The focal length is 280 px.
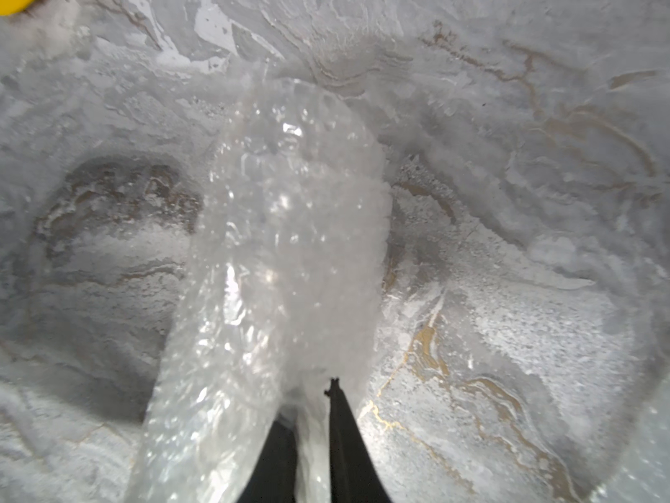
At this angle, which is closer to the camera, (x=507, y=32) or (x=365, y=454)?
(x=365, y=454)

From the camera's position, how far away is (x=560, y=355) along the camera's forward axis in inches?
6.46

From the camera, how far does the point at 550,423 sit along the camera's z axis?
0.165 meters

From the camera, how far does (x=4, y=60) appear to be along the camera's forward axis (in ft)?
0.562

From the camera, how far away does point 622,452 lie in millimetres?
164

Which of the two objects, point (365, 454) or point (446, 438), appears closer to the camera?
point (365, 454)

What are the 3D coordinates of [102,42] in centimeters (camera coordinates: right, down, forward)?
(-14.8, -12.4, 16.9)

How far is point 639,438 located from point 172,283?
0.910 ft

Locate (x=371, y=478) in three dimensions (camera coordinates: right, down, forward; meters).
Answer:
(0.008, 0.046, 0.062)

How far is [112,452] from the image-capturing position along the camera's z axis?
0.569 ft

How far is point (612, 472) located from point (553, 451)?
0.031 m

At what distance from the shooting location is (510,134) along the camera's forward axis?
16.3cm

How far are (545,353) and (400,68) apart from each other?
0.560ft

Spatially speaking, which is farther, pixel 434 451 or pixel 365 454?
pixel 434 451

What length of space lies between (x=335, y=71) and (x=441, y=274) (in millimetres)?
126

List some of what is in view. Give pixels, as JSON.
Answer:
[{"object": "wrap", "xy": [289, 239]}]

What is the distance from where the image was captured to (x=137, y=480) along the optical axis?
17.0cm

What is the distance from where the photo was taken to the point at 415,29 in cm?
16.3
